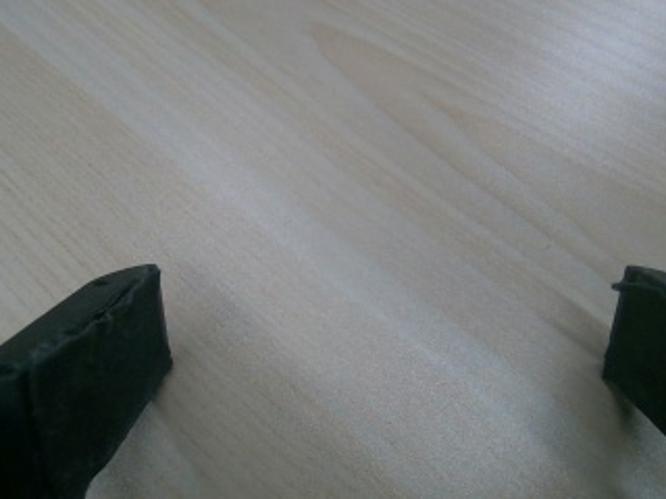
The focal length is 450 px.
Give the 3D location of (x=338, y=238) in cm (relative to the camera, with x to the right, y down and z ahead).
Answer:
(0.1, -0.3, 11.7)

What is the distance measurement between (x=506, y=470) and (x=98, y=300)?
0.08 metres

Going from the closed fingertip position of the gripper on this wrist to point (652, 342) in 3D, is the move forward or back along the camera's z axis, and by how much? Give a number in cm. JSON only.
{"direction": "back", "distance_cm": 4.0}

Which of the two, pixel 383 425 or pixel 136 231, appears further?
pixel 136 231

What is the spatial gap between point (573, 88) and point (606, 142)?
0.85 inches

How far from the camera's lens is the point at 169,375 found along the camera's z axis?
103 mm

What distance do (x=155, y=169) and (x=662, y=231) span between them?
0.450ft

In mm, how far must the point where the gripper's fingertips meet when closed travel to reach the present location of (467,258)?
23

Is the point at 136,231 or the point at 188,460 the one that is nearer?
the point at 188,460

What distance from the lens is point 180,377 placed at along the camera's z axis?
0.337 ft

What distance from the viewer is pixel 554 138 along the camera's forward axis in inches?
5.06

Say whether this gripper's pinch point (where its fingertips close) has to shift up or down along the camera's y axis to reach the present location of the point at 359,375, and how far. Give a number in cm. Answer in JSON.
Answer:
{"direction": "down", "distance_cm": 2.2}

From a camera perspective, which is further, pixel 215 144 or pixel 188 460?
pixel 215 144

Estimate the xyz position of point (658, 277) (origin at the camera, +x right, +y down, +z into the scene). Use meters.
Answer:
(0.054, 0.005, 0.073)

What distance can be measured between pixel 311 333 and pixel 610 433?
0.07 meters

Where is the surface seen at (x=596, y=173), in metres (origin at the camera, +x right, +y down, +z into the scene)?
(0.073, -0.021, 0.123)

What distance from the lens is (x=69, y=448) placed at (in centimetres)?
5.9

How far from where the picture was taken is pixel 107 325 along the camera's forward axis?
6.5cm

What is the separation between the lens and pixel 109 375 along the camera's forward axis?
0.07m

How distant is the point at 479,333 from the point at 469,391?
0.045ft

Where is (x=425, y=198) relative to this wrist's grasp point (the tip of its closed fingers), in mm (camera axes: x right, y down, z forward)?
(14, -20, 9)

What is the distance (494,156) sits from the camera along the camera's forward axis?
12.6cm

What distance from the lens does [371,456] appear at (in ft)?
0.31

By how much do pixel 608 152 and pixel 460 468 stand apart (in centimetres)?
9.5

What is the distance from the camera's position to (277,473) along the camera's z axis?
9.4 centimetres
